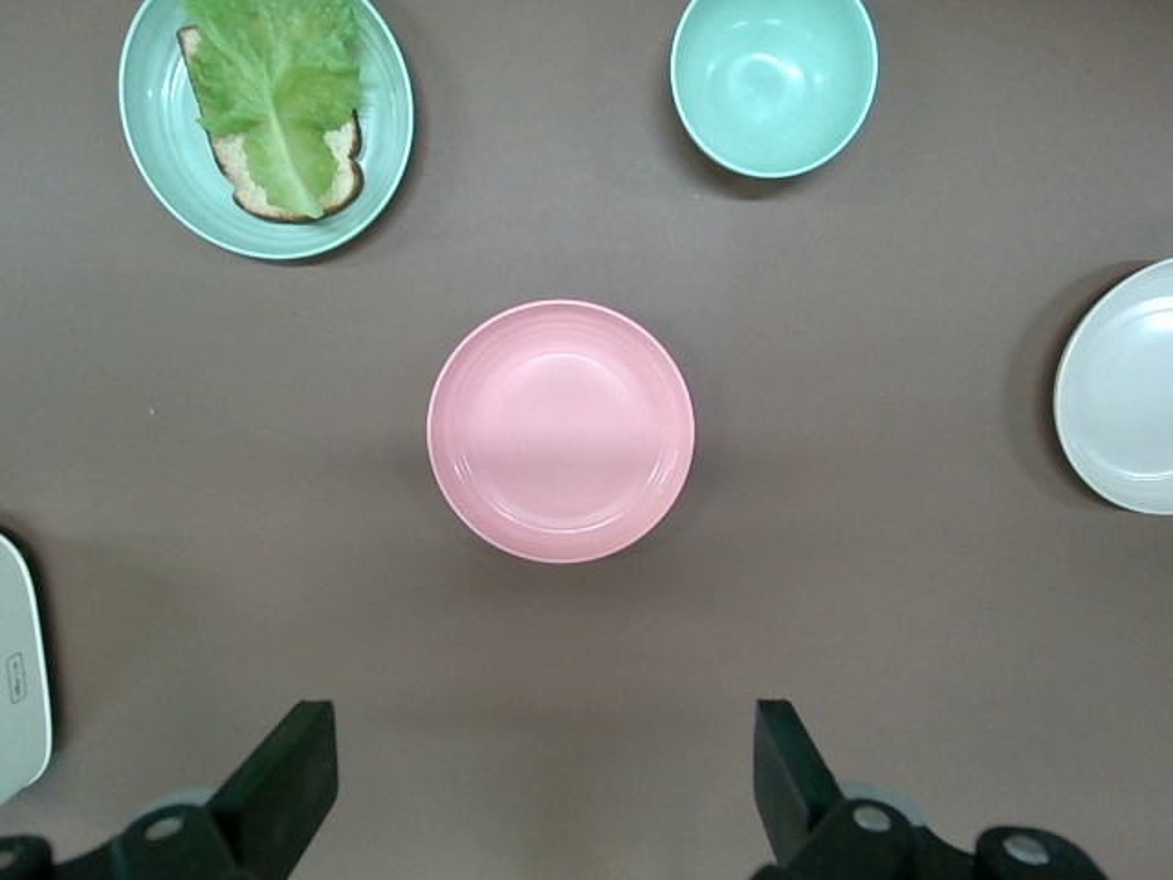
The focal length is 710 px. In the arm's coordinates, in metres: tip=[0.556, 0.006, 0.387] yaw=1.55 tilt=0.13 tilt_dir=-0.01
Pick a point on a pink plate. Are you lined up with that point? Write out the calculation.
Pink plate: at (559, 413)
Where the gripper would land: (577, 419)
Offset right in the picture ~ -0.013 m
Offset up in the picture ~ 0.005 m
Picture right, in the arm's axes = (cos(yaw), sin(yaw)) = (cos(1.55), sin(1.55)) = (0.021, 1.000)
Picture up, in the arm's axes = (-sin(yaw), cos(yaw)) = (-1.000, 0.021)
Move = offset right * picture right + offset up * picture up = -0.013 * (0.021, 1.000) + 0.005 * (-1.000, 0.021) = (-0.005, -0.013) m
Goal = tip + move = (0.556, 0.006) + (-0.005, -0.013) = (0.551, -0.007) m
Length of the move = sqrt((-0.005)**2 + (-0.013)**2) = 0.014 m
Lined up (within 0.02 m)? 0.014 < 0.02, so yes
